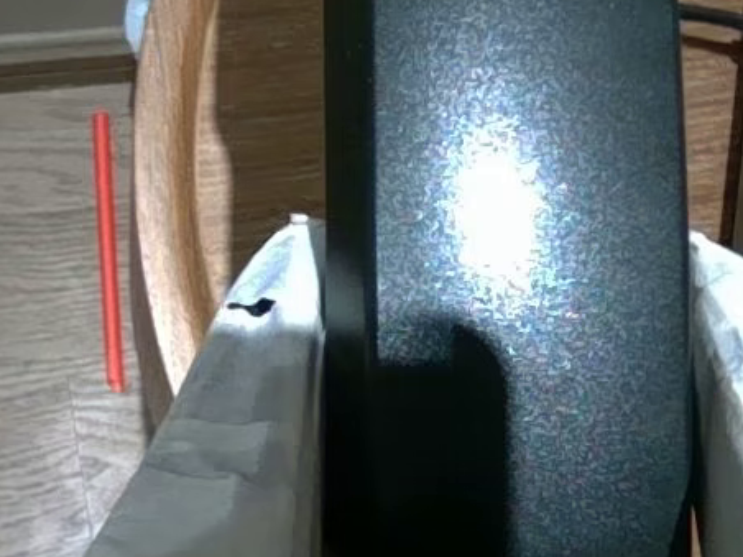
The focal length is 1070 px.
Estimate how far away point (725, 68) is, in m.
0.32
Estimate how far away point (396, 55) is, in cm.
9.3
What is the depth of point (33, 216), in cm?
84.7
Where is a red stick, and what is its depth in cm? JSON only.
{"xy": [102, 122], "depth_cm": 88.5}
